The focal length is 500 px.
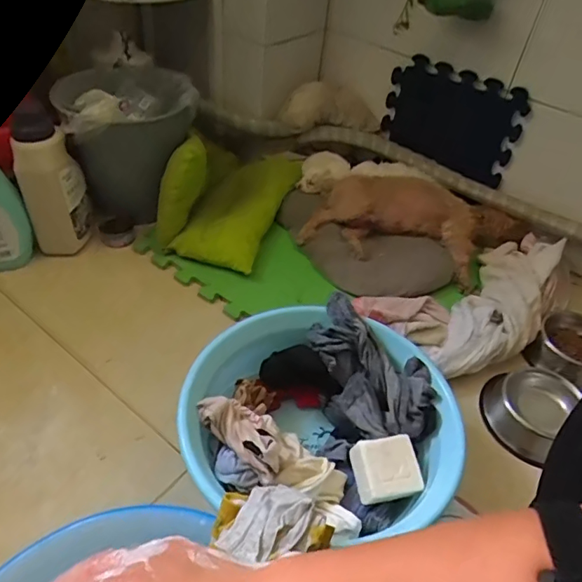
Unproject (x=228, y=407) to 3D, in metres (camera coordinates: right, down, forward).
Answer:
(-0.078, 0.146, 0.630)

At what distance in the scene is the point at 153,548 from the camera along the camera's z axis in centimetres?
28.9

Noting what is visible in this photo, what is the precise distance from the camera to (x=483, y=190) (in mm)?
1093

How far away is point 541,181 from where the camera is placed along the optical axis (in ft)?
3.675

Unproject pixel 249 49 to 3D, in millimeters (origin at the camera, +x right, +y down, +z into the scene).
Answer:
(-94, -554, 1148)

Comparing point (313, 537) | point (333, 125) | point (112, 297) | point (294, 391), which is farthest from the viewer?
point (333, 125)

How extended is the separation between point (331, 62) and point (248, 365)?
823 millimetres

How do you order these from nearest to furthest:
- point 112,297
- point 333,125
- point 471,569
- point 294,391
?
point 471,569
point 294,391
point 112,297
point 333,125

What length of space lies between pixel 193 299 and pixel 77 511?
404 millimetres

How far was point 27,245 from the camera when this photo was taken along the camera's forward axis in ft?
3.048

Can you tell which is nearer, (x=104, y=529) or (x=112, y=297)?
(x=104, y=529)

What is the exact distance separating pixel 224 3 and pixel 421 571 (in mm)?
1144

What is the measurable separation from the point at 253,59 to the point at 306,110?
17.7 centimetres

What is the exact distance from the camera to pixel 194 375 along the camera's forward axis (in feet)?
2.080

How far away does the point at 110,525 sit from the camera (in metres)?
0.504

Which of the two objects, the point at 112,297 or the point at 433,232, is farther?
the point at 433,232

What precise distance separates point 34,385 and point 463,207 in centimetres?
86.7

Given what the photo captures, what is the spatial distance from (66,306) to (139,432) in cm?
29.4

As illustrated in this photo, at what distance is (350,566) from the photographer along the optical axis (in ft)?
0.864

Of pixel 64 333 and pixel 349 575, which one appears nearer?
pixel 349 575

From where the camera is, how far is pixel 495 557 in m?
0.242

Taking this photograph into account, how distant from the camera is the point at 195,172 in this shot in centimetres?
93.6

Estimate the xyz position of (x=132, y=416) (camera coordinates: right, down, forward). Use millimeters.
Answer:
(-233, 185, 734)
